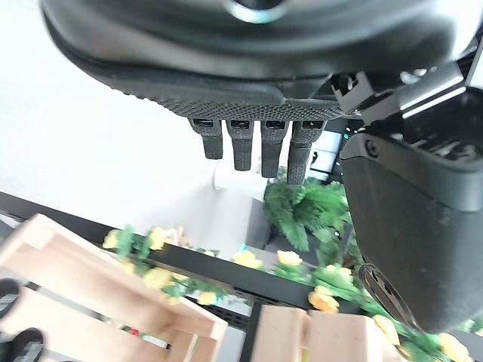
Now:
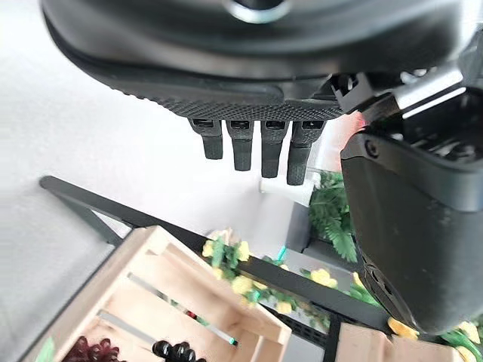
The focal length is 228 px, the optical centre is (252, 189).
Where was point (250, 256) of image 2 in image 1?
[165, 244]
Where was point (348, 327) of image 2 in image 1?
[268, 309]
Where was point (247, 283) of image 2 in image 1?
[164, 275]
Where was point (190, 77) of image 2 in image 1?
on the gripper
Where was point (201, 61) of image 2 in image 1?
on the gripper
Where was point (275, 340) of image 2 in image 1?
[208, 336]
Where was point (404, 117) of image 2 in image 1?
on the gripper
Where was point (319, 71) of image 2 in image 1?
on the gripper
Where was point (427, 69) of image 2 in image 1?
on the gripper
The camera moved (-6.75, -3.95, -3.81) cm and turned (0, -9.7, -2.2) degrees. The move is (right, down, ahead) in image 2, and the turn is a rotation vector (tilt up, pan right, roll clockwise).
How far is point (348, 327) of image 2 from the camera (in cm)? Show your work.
Match in image 1: (268, 309)
Lens distortion: small
Corrected for the turn = (268, 309) rotated by (0, 9.7, 2.2) degrees = (303, 313)
Shift in x = 303 - 348 = -45 px
Pixels from centre = 303 - 252 = 51 px
Depth = (focal length × move right - pixels from centre × move ahead) / shift = (228 × (-6.75) - 51 × (-3.81)) / (-45) = (-1539 - (-194.31)) / (-45) = -1344.69 / (-45) = 29.9 cm
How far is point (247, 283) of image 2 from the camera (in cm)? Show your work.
Match in image 1: (164, 275)
Lens distortion: small
Corrected for the turn = (164, 275) rotated by (0, 9.7, 2.2) degrees = (203, 268)
Shift in x = 203 - 247 = -44 px
Pixels from centre = 203 - 252 = -49 px
Depth = (focal length × move right - pixels from centre × move ahead) / shift = (228 × (-6.75) - (-49) × (-3.81)) / (-44) = (-1539 - 186.69) / (-44) = -1725.69 / (-44) = 39.2 cm
